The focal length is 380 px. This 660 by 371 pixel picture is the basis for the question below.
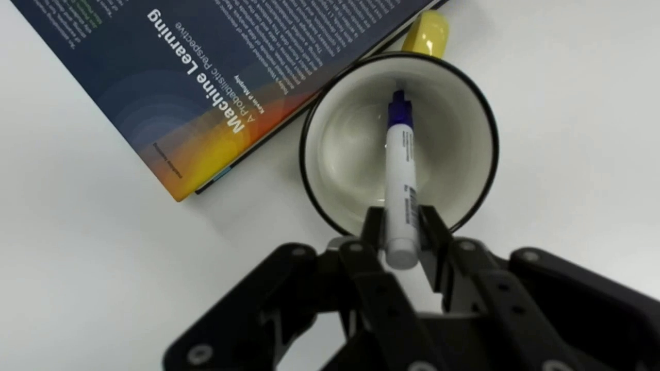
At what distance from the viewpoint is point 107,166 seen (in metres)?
0.271

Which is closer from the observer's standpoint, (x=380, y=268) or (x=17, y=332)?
(x=380, y=268)

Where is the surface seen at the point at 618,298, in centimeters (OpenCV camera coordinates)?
(7.5, 2.9, 9.9)

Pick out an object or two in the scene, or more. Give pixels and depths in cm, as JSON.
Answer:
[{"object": "white marker", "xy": [400, 164], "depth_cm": 17.5}]

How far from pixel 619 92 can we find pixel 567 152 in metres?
0.052

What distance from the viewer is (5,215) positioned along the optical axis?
27.7 cm

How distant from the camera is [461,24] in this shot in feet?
0.841

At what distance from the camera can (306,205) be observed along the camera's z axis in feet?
0.895

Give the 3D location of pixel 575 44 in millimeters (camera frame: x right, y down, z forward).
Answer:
(166, -98, 258)

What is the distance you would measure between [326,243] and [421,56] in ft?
0.490

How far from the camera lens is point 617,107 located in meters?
0.263

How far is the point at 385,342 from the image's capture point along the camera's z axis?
7.8 centimetres

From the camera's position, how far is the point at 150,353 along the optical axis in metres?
0.290

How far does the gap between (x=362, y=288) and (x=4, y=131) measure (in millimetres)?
301

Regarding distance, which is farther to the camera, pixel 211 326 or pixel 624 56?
pixel 624 56

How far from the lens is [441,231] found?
0.460 feet

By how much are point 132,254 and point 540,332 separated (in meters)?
0.277

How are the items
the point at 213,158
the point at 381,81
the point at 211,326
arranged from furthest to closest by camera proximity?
the point at 213,158, the point at 381,81, the point at 211,326
